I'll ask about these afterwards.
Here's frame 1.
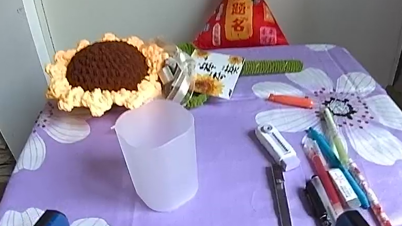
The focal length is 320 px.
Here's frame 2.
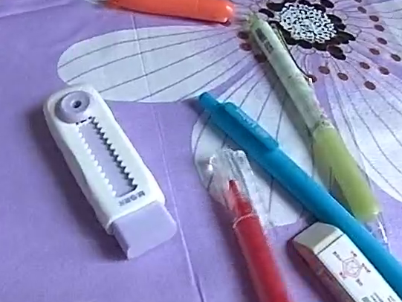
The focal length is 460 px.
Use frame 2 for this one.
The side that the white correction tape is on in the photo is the left.
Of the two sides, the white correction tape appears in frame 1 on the right.
